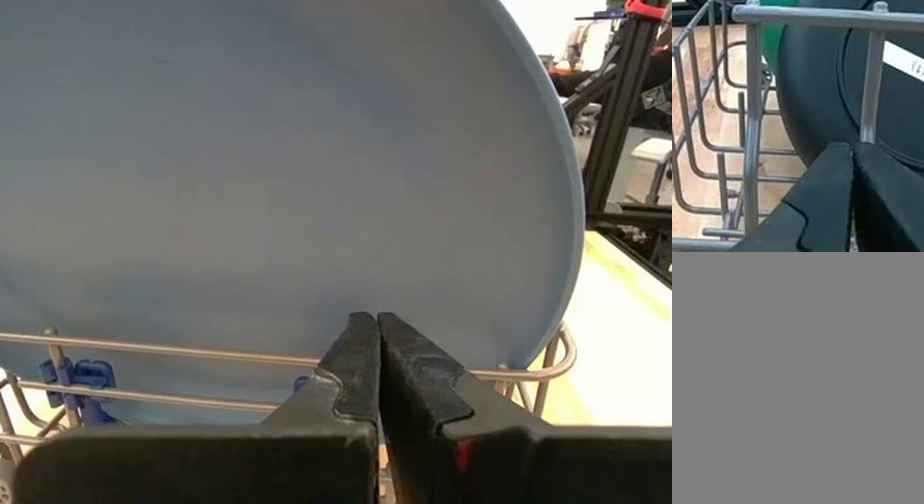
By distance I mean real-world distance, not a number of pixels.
distance from the spot at column 886, row 235 to the spot at column 706, row 223 is roughly 0.286 m
The spot at column 679, row 6 and the spot at column 794, row 199 sit about 0.730 m from each other.
The spot at column 720, row 194 and the spot at column 905, row 11 are 0.182 m apart.
In camera coordinates, the spot at column 905, row 11 has a depth of 0.278 m.
Depth comparison of the spot at column 679, row 6 and the spot at column 706, row 223: the farther is the spot at column 679, row 6.
The distance from the camera to the spot at column 794, row 199 is 0.076 m.
